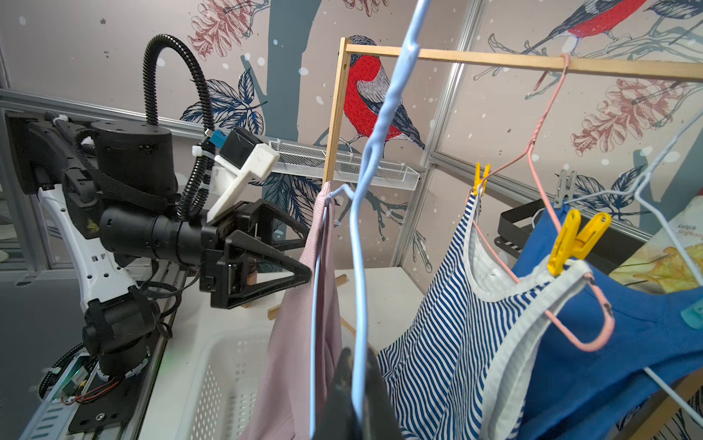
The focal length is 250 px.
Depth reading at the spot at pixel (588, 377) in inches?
9.0
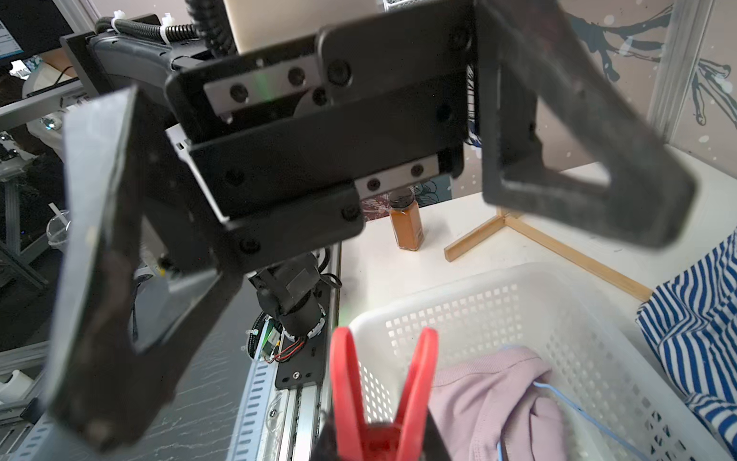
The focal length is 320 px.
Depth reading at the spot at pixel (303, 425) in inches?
16.4
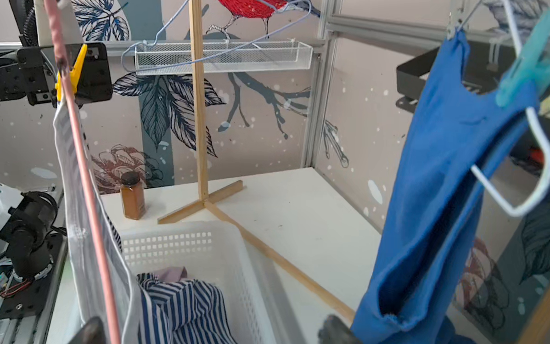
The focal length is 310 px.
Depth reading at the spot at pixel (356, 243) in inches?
30.1
